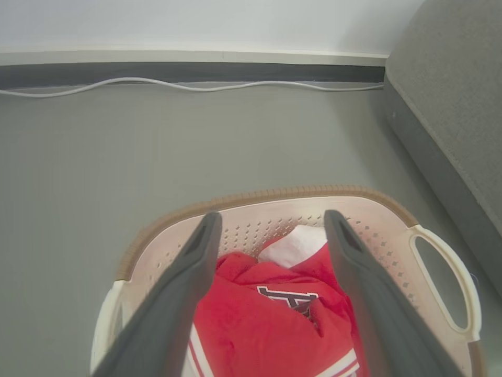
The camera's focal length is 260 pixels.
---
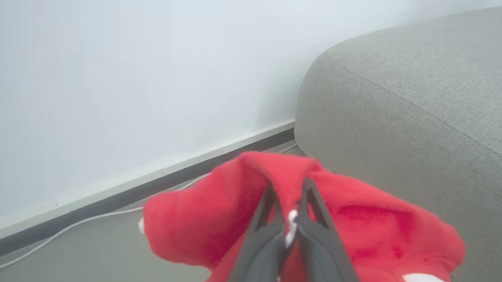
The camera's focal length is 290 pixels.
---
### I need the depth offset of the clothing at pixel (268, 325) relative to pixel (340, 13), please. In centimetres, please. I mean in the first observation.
About -27.5 centimetres

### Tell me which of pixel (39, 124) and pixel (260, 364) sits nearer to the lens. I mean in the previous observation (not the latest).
Pixel (260, 364)

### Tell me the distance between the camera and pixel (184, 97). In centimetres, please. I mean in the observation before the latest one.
About 55.7 centimetres

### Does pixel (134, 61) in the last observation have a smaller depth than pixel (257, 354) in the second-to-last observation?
Nope

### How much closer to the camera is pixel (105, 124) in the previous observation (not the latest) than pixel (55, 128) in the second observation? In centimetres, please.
7.5 centimetres

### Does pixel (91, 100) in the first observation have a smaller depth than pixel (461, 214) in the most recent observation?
Nope

